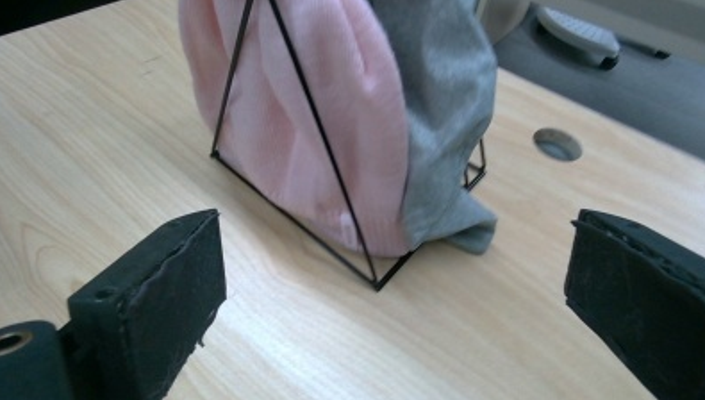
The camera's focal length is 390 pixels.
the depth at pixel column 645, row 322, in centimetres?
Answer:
7 centimetres
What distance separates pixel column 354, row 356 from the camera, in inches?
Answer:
10 inches
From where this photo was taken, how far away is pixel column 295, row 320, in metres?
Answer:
0.26 metres
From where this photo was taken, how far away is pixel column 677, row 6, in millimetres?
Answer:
1023 millimetres
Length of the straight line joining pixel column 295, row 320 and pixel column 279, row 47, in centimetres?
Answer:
17 centimetres
